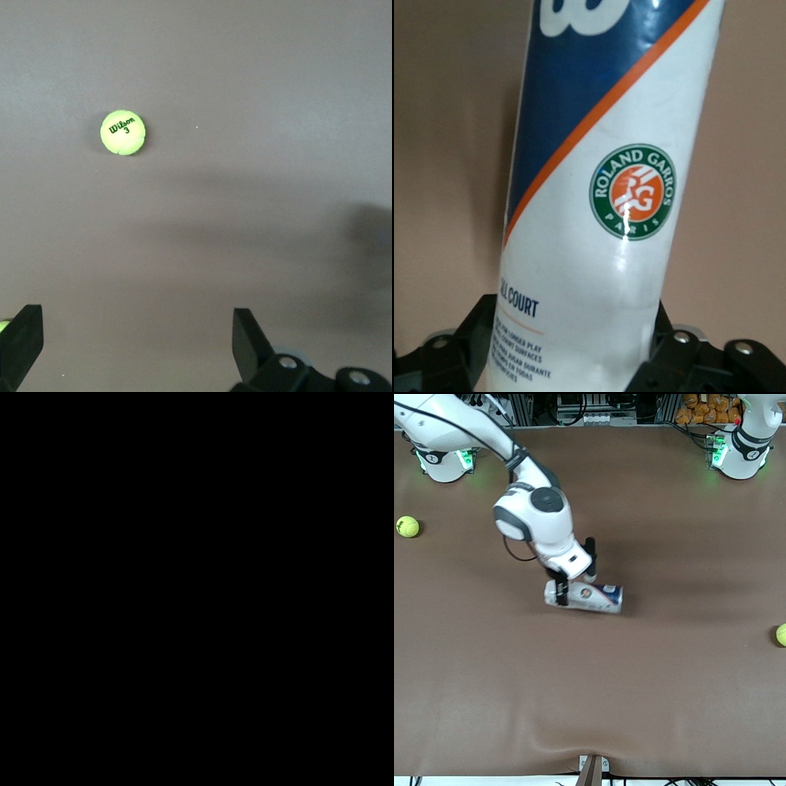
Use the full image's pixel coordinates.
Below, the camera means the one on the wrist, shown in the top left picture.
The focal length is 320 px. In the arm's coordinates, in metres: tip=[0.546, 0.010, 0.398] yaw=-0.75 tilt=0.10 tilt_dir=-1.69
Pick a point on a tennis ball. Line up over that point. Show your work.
Tennis ball: pixel (122, 133)
Spot straight below the gripper: (138, 200)
Offset right in the image ≈ -0.021 m
Offset up in the image ≈ 0.112 m
Image right, in the arm's axes = (cos(yaw), sin(yaw)) = (cos(-0.75), sin(-0.75)) = (0.732, -0.682)
Image up, in the arm's axes = (-sin(yaw), cos(yaw)) = (0.682, 0.732)
Move = offset right · image right + offset up · image up = -0.021 · (0.732, -0.682) + 0.112 · (0.682, 0.732) = (0.061, 0.096) m
New position = tip + move = (0.546, 0.010) + (0.061, 0.096) = (0.607, 0.106) m
Distance to move = √(0.061² + 0.096²) = 0.114 m
Already lined up (within 0.02 m)? 0.114 ≥ 0.02, so no
